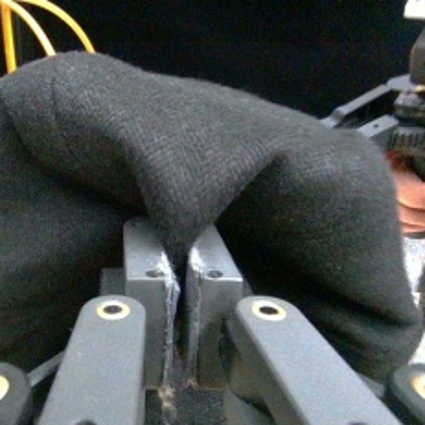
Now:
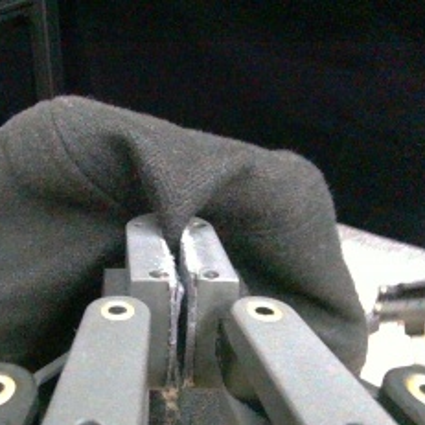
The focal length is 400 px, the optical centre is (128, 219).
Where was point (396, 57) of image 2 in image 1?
[335, 31]
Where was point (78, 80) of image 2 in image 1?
hidden
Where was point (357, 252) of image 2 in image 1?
hidden
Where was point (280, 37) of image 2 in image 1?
[232, 16]
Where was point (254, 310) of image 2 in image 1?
on the gripper
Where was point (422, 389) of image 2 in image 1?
on the gripper
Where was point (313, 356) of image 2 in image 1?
on the gripper
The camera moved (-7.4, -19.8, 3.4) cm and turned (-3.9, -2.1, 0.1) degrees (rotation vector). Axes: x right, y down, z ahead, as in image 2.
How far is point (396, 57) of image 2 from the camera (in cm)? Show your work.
In image 1: (335, 31)
Lens distortion: small
Without the rotation = (335, 31) rotated by (3.9, 2.1, -0.1) degrees = (362, -8)
Shift in y = -8 − 57 = -65 px
Pixels from centre = -8 − 219 = -227 px
Depth = (focal length × move down − pixels from centre × move ahead) / shift = (400 × (-19.8) − (-227) × 3.4) / (-65) = (-7920 − (-771.8)) / (-65) = -7148.2 / (-65) = 110.0 cm
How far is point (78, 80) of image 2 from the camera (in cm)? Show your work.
In image 1: hidden, so can't triangulate
Depth by eye ≈ 161.6 cm
